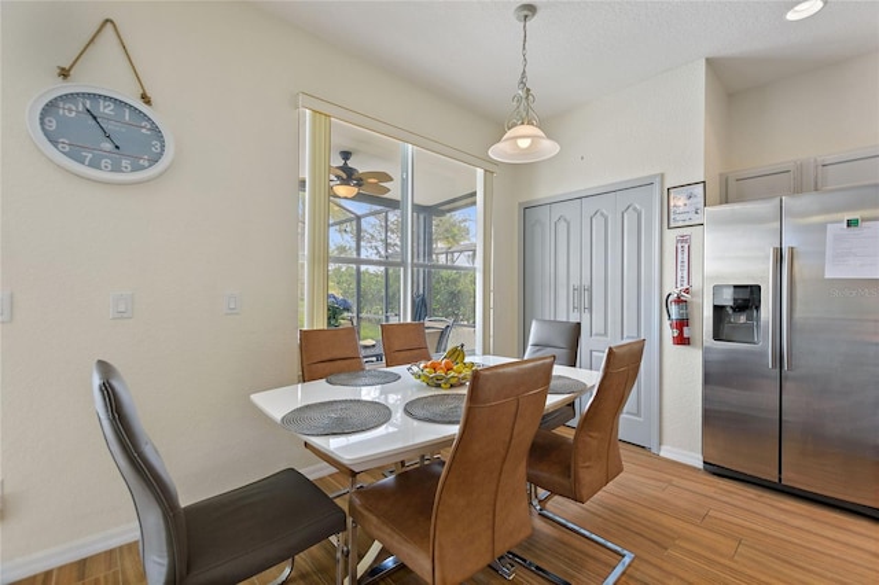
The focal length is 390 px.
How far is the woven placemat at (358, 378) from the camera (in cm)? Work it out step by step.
Endpoints: (326, 380), (400, 375)
True size ≈ 38.5 cm
Apparent size = √((400 - 326)² + (380 - 375)²) = 74 px
Distance = focal length × true size / apparent size = 390 × 38.5 / 74 = 202.9 cm
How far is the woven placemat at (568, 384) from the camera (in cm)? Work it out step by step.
Endpoints: (549, 386), (587, 387)
True size ≈ 18.7 cm
Apparent size = √((587 - 549)² + (387 - 386)²) = 38 px
Distance = focal length × true size / apparent size = 390 × 18.7 / 38 = 191.9 cm
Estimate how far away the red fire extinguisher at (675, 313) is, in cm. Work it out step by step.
Endpoints: (678, 289), (678, 346)
True size ≈ 40.3 cm
Apparent size = 346 - 289 = 57 px
Distance = focal length × true size / apparent size = 390 × 40.3 / 57 = 275.7 cm
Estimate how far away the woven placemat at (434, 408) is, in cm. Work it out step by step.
Endpoints: (403, 408), (463, 408)
True size ≈ 23.6 cm
Apparent size = 463 - 403 = 60 px
Distance = focal length × true size / apparent size = 390 × 23.6 / 60 = 153.4 cm
